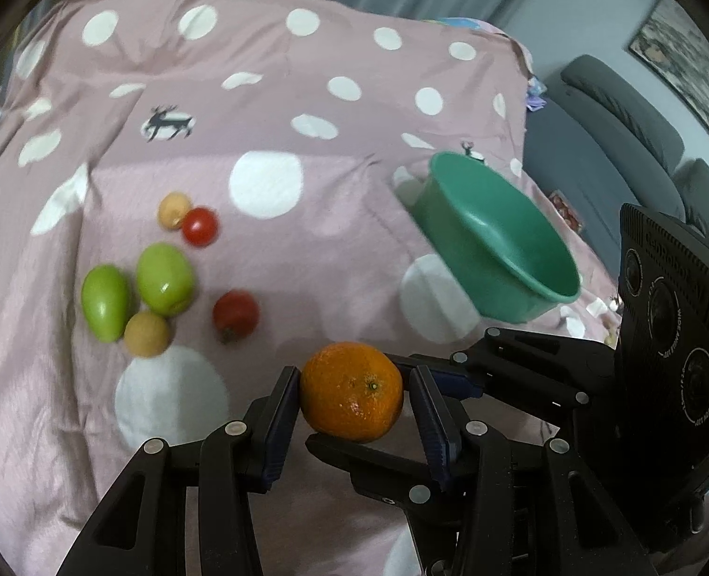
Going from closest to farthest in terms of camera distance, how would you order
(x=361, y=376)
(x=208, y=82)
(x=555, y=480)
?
(x=555, y=480) < (x=361, y=376) < (x=208, y=82)

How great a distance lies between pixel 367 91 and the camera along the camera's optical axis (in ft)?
1.613

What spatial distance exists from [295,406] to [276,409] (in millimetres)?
16

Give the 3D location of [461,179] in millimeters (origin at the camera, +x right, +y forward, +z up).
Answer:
(131, 322, 134)

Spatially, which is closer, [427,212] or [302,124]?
[427,212]

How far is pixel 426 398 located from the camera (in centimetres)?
9.4

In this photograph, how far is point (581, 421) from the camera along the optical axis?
7.8 centimetres

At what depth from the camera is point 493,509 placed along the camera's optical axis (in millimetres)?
45

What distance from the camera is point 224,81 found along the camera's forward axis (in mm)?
362

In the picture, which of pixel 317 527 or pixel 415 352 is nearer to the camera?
pixel 317 527

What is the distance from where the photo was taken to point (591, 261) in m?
0.565

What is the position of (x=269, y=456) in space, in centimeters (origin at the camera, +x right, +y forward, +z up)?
(-2.4, 6.9, -4.7)

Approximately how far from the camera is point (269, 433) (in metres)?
0.075

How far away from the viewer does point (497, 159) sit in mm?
599

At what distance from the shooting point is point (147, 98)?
270mm

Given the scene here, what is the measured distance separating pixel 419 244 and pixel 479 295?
6.6 centimetres

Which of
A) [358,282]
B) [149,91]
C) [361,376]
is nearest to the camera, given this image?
[361,376]

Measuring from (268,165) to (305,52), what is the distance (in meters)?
0.392

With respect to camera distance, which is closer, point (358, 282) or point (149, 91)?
point (358, 282)

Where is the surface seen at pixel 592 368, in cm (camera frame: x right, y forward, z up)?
(10.9, 9.6, -3.6)

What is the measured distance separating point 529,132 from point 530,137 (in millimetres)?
26

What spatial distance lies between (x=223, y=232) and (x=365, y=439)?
18.1 centimetres
